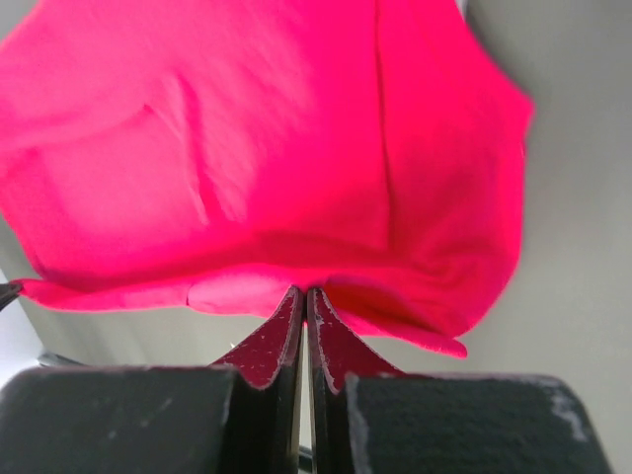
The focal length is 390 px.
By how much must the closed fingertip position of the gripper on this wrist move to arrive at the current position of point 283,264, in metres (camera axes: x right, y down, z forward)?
(-0.020, -0.002, 0.142)

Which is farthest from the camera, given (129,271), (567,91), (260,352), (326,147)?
(129,271)

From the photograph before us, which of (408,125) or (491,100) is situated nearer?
(491,100)

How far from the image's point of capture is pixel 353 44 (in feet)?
0.681

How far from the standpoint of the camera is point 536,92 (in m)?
0.179

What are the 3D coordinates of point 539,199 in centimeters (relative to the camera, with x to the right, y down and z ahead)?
(11.5, -2.1, 19.8)

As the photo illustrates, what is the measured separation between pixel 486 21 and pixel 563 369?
0.653ft

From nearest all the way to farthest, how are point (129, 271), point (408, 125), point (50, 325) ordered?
point (408, 125), point (129, 271), point (50, 325)

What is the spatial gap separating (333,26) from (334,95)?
0.036 metres

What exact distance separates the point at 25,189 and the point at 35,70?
6.89 inches

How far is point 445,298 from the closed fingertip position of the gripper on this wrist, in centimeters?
11.2

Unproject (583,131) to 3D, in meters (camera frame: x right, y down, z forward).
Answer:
(0.123, -0.050, 0.176)

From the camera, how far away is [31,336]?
30.42 inches

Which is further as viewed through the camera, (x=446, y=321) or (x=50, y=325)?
(x=50, y=325)

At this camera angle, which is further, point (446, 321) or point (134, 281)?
point (134, 281)

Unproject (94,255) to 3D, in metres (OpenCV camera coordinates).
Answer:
(-0.260, 0.018, 0.451)

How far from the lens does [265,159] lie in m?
0.268

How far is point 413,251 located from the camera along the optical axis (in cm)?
23.8

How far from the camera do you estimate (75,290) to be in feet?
1.701

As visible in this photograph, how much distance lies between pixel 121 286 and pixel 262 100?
31.0 cm

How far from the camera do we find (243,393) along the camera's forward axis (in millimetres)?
34

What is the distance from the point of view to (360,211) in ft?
0.816

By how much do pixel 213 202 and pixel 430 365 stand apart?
0.682ft

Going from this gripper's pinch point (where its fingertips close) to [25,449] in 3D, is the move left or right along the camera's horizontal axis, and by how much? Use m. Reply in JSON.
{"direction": "left", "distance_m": 0.019}

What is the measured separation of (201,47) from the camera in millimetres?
261

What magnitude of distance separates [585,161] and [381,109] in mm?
103

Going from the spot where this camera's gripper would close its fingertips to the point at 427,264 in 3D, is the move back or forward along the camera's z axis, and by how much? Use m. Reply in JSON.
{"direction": "forward", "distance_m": 0.085}
